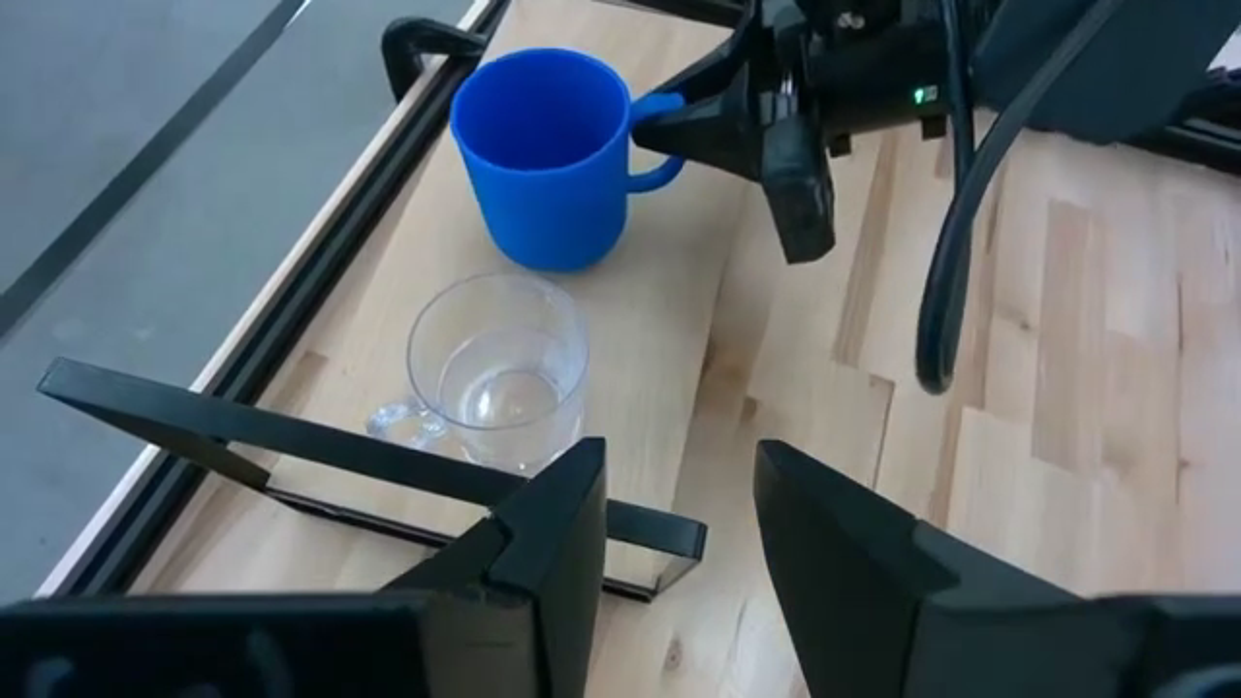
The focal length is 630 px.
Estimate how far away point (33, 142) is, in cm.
155.2
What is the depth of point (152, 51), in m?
1.720
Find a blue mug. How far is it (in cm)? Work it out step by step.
Position in the image: (545, 117)
Endpoints: (512, 258), (598, 63)
Span in pixels = √((598 - 512)² + (258 - 63)²) = 213 px
Actual span ≈ 10.8 cm
Depth = focal length × actual span / span in pixels = 630 × 10.8 / 213 = 31.9 cm
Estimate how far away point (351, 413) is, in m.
0.326
